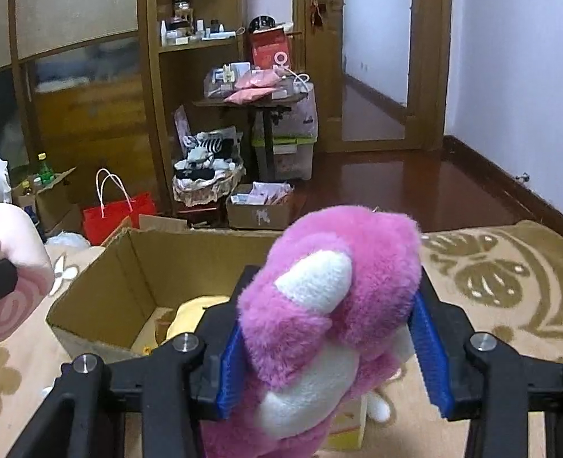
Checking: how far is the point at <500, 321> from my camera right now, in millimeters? 314 millimeters
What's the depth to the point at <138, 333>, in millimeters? 362 millimeters
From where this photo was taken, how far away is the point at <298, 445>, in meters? 0.106 meters
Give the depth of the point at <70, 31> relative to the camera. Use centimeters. 108.1 centimeters
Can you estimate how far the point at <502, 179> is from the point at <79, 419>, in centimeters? 183.2 centimeters
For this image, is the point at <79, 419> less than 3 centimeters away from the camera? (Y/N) N
